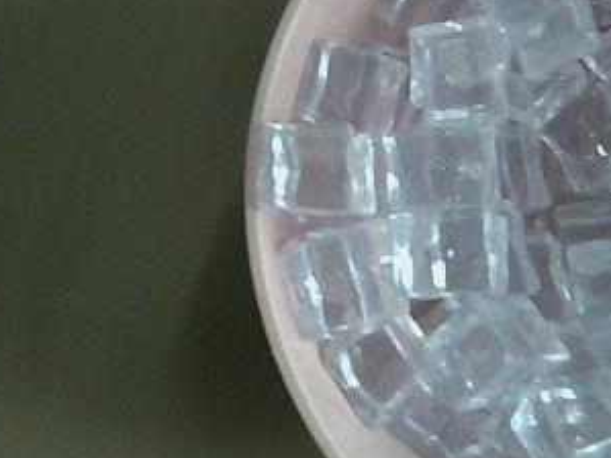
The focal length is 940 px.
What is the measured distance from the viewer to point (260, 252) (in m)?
0.213

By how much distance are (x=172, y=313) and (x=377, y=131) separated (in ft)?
0.389

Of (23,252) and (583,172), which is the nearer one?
(583,172)

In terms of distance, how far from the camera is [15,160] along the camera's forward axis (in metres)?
0.324

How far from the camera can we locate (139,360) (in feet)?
1.038

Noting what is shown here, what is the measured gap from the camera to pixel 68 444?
317 millimetres

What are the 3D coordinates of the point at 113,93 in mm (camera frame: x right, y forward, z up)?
(-66, 322, 47)

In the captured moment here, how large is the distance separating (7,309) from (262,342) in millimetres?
89

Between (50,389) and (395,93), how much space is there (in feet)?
0.538

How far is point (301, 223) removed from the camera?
225 mm

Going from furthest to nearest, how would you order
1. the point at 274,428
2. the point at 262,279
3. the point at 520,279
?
the point at 274,428
the point at 520,279
the point at 262,279

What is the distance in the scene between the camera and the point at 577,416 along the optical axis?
23.6 centimetres

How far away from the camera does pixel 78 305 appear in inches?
12.57

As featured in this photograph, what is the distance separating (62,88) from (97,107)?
0.014 m

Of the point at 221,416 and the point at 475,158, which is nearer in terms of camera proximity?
the point at 475,158

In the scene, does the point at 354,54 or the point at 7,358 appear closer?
the point at 354,54

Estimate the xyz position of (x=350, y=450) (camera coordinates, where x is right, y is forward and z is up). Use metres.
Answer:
(0.010, 0.217, -0.050)

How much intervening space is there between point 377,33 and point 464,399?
98mm

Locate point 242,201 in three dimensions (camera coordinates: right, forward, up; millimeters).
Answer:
(-21, 315, 9)

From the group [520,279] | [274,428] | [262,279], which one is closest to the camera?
[262,279]

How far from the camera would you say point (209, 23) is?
31.9 cm

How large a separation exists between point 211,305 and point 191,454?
0.049 metres

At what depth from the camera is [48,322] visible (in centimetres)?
32.0
